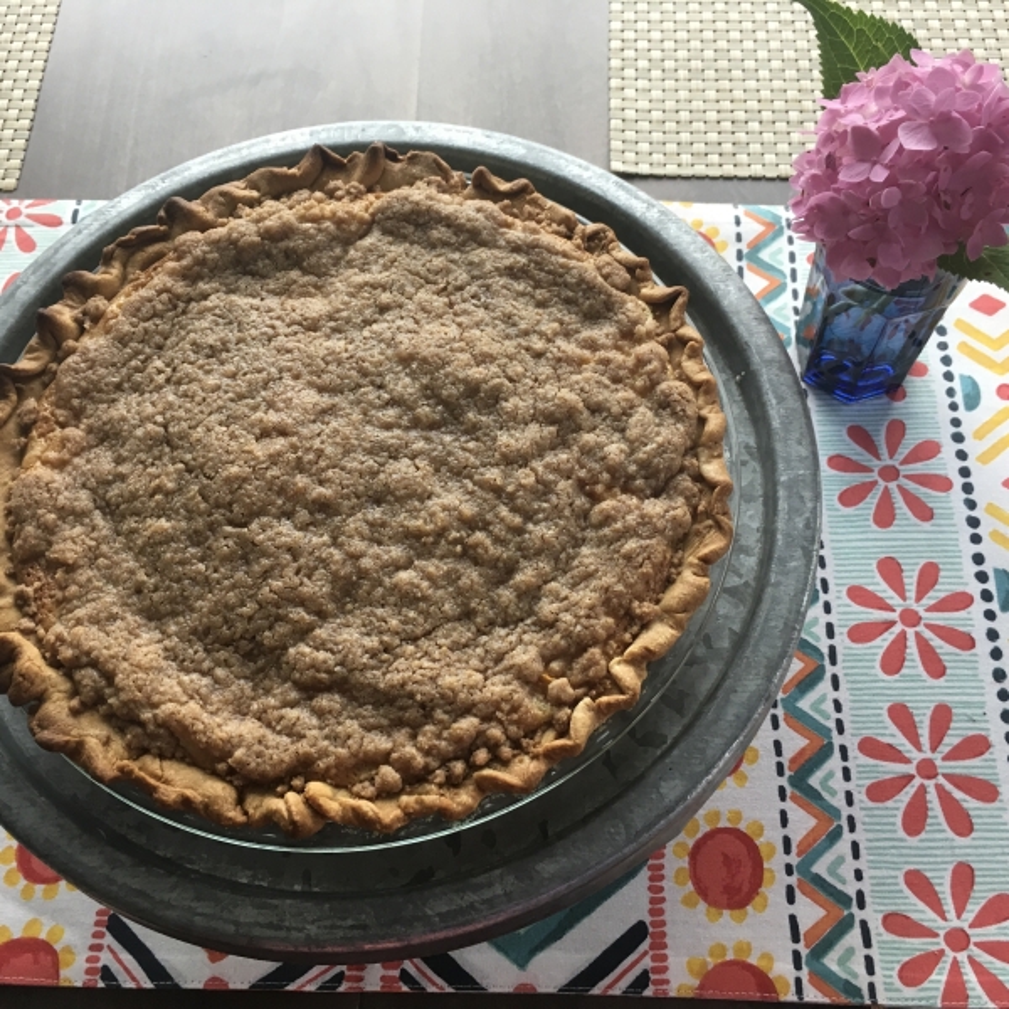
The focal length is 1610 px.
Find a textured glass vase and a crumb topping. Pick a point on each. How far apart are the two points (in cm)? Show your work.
Textured glass vase: at (866, 330), depth ≈ 59.9 cm
Crumb topping: at (357, 493), depth ≈ 53.0 cm
Difference across the image ≈ 19.3 cm
Depth difference = 59.9 − 53.0 = 6.9 cm
Total distance = √(difference across the image² + depth difference²) = √(19.3² + 6.9²) = 20.5 cm
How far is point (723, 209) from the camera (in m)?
0.664
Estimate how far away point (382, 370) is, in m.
0.548
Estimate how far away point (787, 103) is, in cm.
70.1
